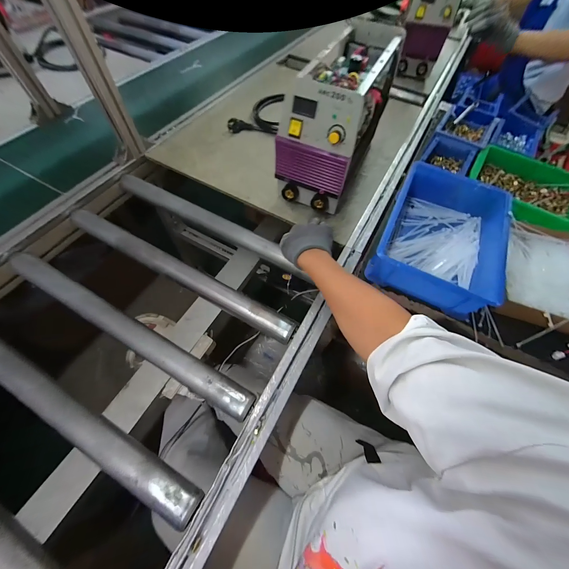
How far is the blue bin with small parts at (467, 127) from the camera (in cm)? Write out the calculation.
Edges: (444, 114), (492, 134)
Real span ≈ 14.0 cm
Span in pixels = √((492 - 444)² + (134 - 114)²) = 52 px
Focal length ≈ 250 px
Distance from the camera = focal length · real span / span in pixels = 250 · 14.0 / 52 = 67.3 cm
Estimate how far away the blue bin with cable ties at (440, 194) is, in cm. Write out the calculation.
Edges: (377, 244), (505, 296)
Real span ≈ 28.5 cm
Span in pixels = √((505 - 377)² + (296 - 244)²) = 138 px
Distance from the camera = focal length · real span / span in pixels = 250 · 28.5 / 138 = 51.6 cm
